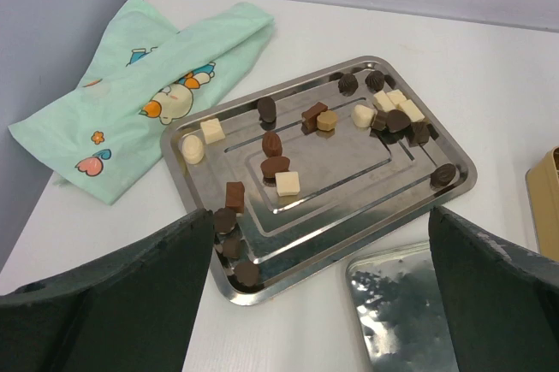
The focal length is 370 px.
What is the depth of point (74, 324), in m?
0.065
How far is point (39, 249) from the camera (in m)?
0.392
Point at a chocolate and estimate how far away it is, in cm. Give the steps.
Position in the image: (275, 165)
Edge pixels: (262, 172), (289, 159)
Size in pixels = √((289 - 262)² + (172 - 159)²) = 30 px
Real size ≈ 3.6 cm
Distance from the camera = focal length × real size / size in pixels = 370 × 3.6 / 30 = 44.4 cm
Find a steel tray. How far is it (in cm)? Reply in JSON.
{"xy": [341, 171], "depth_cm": 47.1}
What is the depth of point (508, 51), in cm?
61.9
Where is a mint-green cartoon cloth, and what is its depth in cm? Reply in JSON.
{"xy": [141, 90], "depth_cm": 46.5}
